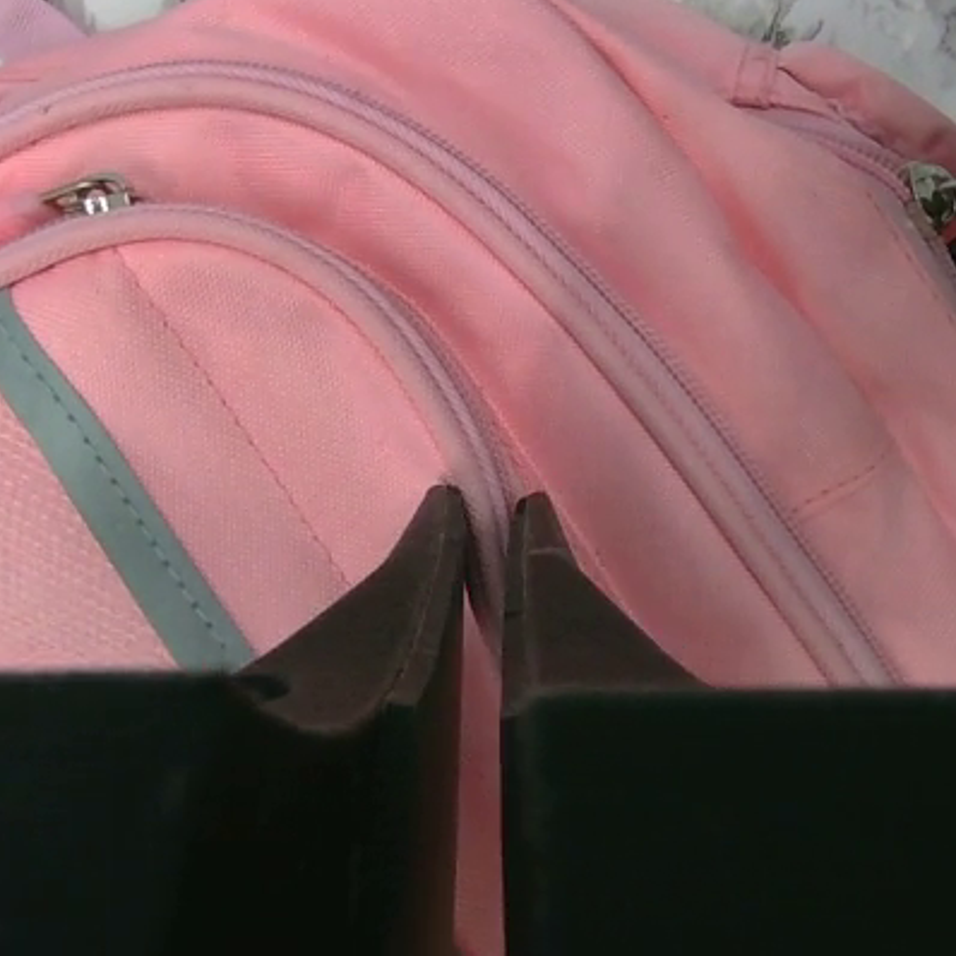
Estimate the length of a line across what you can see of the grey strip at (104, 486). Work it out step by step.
Actual span ≈ 1.1 cm
Edge pixels: (76, 506), (130, 470)
Span in pixels = √((130 - 76)² + (506 - 470)²) = 65 px
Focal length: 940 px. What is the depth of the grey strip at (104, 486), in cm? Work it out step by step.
Depth = focal length · actual span / span in pixels = 940 · 1.1 / 65 = 15.9 cm
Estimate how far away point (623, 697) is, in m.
0.033
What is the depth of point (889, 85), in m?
0.183
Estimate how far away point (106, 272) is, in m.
0.149
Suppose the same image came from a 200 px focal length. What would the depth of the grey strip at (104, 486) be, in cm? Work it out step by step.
Depth = focal length · actual span / span in pixels = 200 · 1.1 / 65 = 3.4 cm
